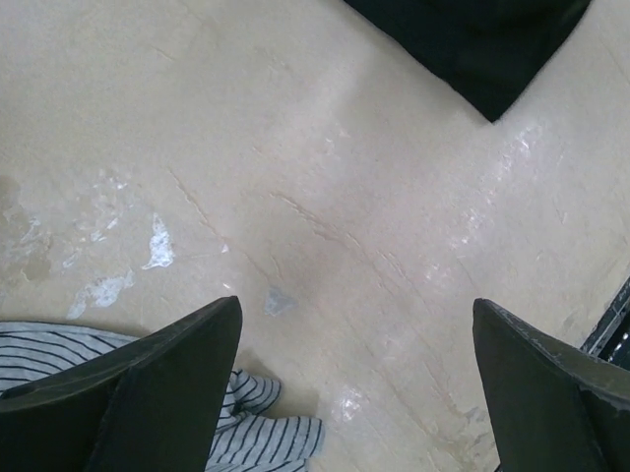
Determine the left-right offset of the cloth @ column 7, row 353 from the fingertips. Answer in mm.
181 to the left

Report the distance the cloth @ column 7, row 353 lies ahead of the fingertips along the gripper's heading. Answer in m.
0.018

